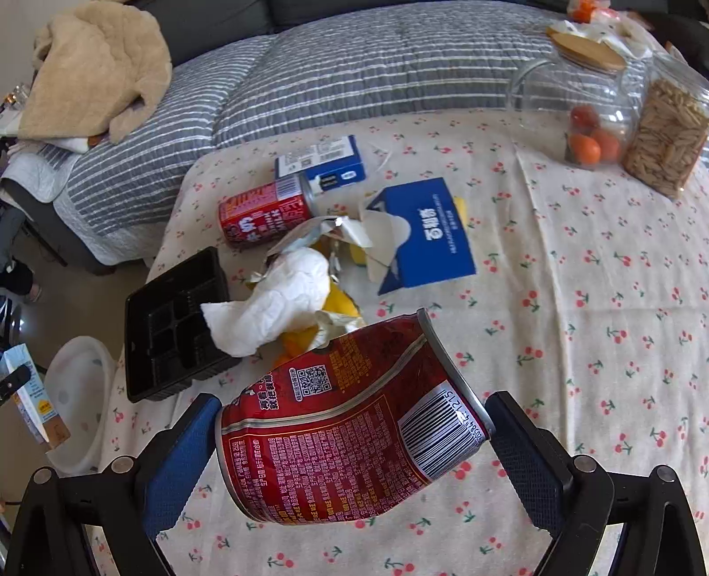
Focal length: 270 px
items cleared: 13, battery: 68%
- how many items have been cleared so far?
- 13 items have been cleared so far.
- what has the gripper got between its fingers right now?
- it's holding a crushed red drink can.
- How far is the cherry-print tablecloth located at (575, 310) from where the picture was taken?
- about 8.1 inches
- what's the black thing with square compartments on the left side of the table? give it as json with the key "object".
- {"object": "plastic tray"}
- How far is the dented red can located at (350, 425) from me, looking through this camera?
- about 3.6 inches
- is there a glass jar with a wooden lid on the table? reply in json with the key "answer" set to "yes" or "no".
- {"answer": "yes"}
